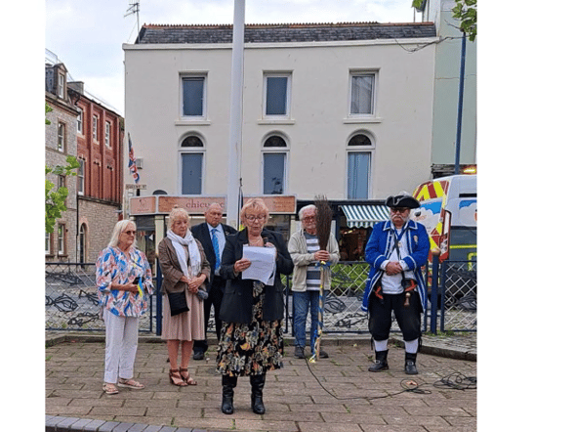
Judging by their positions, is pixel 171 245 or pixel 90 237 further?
pixel 90 237

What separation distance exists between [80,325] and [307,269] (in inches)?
138

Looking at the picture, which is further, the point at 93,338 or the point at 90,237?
the point at 90,237

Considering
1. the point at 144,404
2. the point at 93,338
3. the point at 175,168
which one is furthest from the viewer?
the point at 175,168

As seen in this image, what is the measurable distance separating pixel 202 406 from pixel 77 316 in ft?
12.8

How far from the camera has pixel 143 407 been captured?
14.9ft

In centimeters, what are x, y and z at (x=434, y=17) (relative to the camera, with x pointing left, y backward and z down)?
(-513, -1987, -692)

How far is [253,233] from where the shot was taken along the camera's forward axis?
4579 mm

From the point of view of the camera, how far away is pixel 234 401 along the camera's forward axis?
190 inches

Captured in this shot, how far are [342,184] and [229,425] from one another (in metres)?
15.4

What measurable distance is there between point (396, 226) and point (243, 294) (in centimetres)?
228

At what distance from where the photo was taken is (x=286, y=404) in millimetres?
4786

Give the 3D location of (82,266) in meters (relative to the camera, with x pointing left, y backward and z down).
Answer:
(3.00, -8.12, 0.74)

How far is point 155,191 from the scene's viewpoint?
1880 centimetres

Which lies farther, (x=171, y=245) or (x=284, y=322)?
(x=284, y=322)

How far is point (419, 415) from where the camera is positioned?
453cm

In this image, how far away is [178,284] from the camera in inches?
204

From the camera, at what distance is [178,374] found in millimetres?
5310

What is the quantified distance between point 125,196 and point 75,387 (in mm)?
14438

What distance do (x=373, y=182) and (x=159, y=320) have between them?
1278 centimetres

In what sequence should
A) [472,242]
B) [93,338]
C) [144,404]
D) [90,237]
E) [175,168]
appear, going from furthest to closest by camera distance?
[90,237], [175,168], [472,242], [93,338], [144,404]

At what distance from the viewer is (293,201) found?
18701 mm

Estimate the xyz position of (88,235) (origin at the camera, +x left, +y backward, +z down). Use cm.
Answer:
(1137, -3174, 109)
